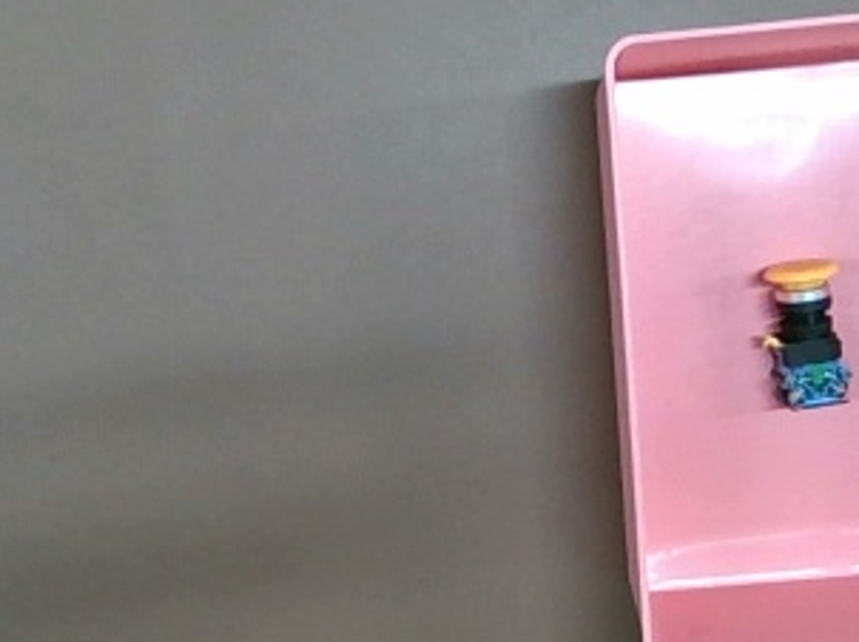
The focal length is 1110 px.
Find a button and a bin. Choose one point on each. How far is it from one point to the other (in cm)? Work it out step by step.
Button: pixel (803, 330), depth ≈ 59.8 cm
Bin: pixel (630, 370), depth ≈ 54.1 cm
Gap across the image ≈ 10.9 cm
Depth gap = 59.8 - 54.1 = 5.7 cm
Distance = sqrt(gap across the image^2 + depth gap^2) = sqrt(10.9^2 + 5.7^2) = 12.3 cm
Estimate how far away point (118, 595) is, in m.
0.668
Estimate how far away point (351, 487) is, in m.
0.652
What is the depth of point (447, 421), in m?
0.643
